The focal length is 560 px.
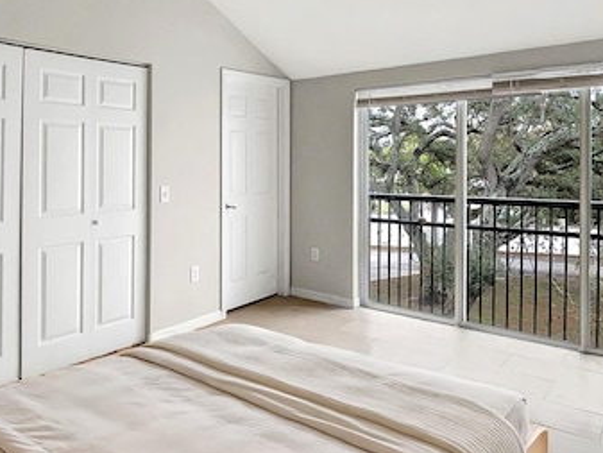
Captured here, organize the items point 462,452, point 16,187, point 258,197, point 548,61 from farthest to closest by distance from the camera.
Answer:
point 258,197 → point 548,61 → point 16,187 → point 462,452

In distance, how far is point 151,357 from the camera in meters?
2.10

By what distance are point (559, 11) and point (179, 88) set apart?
8.44 feet

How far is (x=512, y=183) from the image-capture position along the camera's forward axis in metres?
4.40

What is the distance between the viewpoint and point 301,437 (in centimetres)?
155

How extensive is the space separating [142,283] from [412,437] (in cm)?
279

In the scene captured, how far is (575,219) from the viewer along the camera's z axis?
13.7 ft

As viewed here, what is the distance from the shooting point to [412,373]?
2.01 m

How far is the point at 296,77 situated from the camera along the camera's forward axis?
526 cm

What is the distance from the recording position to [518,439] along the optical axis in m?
1.69

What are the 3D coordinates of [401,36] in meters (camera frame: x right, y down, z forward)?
(0.74, -1.43, 4.25)

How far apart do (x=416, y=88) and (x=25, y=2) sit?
297 centimetres

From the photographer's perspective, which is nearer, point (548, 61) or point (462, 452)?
point (462, 452)

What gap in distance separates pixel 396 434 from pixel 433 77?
11.5 feet

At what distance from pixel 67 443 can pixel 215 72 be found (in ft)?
11.3

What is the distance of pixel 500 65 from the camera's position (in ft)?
13.8

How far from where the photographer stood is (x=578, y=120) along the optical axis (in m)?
4.04

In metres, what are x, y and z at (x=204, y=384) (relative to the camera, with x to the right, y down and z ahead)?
(-0.33, 0.54, 1.89)

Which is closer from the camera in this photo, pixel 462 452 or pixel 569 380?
pixel 462 452

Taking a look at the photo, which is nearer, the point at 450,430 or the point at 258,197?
the point at 450,430

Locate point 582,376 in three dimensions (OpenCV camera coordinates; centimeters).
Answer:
(170, 92, 358)

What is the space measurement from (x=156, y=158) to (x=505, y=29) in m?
2.57

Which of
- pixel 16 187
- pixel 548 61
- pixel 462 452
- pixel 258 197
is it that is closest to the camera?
pixel 462 452
